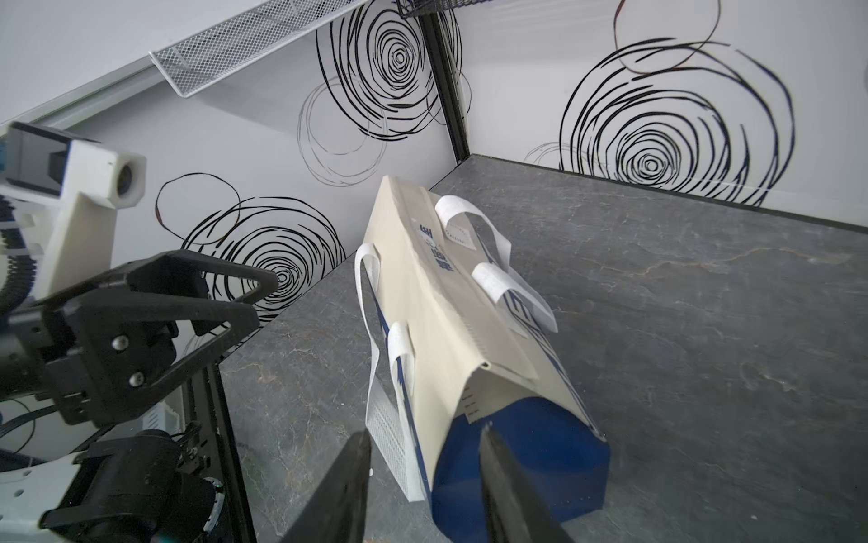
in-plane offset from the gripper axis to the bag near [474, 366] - 1.8 centimeters to the right, then 0.4 centimeters up
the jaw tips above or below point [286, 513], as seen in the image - above
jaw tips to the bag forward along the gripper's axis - 2.7 centimeters
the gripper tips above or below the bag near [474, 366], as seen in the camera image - below
